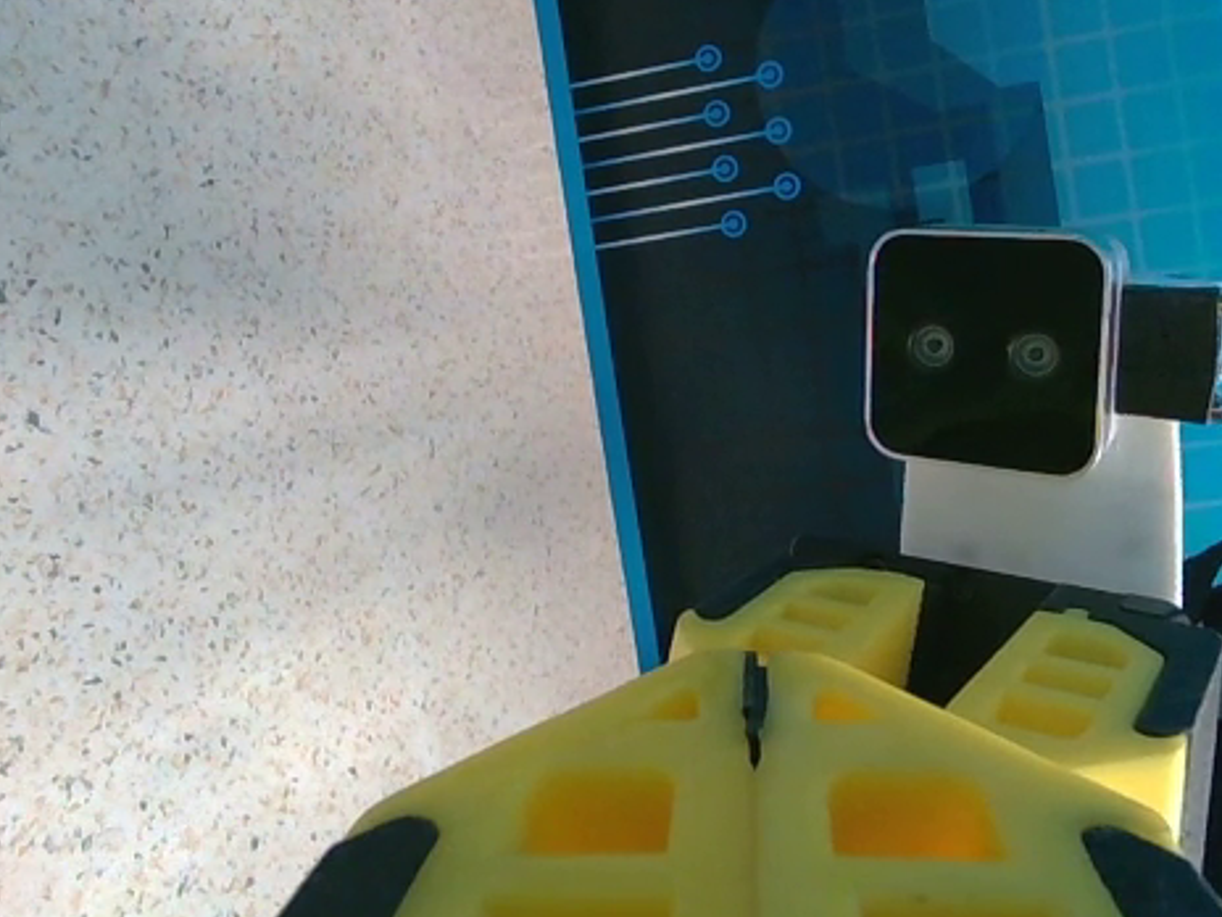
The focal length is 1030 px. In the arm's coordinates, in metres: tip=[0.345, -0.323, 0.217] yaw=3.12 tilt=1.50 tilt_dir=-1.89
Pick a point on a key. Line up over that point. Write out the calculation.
Key: at (751, 691)
Spot straight below the gripper: left of the picture
Gap right in the picture ~ -0.013 m, after correcting for the viewing angle (in raw pixels, the point is right of the landing spot)
Gap up in the picture ~ -0.005 m
Picture right, in the arm's axes = (cos(yaw), sin(yaw)) = (cos(3.12), sin(3.12)) = (-1.000, 0.022)
Picture up, in the arm's axes = (-sin(yaw), cos(yaw)) = (-0.022, -1.000)
Move = gap right * picture right + gap up * picture up = -0.013 * (-1.000, 0.022) + (-0.005) * (-0.022, -1.000) = (0.013, 0.005) m
Goal = tip + move = (0.345, -0.323) + (0.013, 0.005) = (0.358, -0.318) m
Distance to move = sqrt(0.013**2 + 0.005**2) = 0.014 m
Lined up before the move (within 0.02 m)? 0.014 < 0.02, so yes
